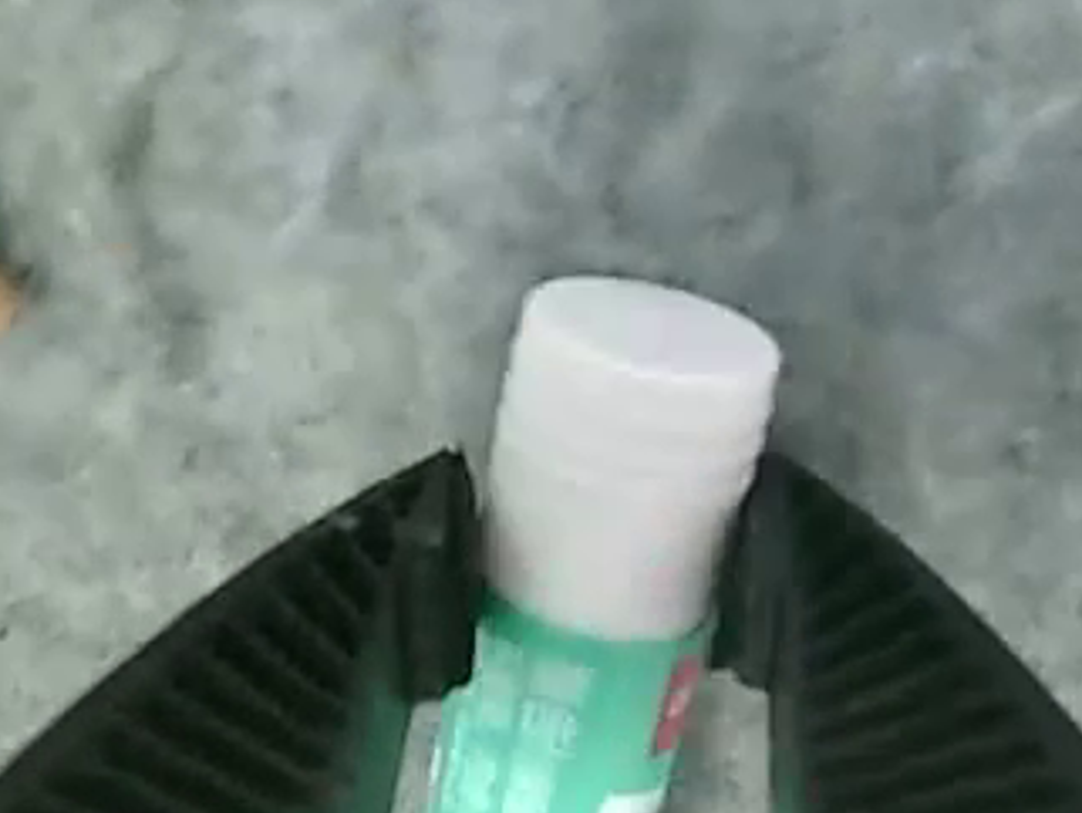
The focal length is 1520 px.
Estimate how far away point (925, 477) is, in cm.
13.3
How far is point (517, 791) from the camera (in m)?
0.122
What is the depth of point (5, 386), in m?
0.132
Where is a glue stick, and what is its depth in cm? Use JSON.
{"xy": [584, 639], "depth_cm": 11.8}
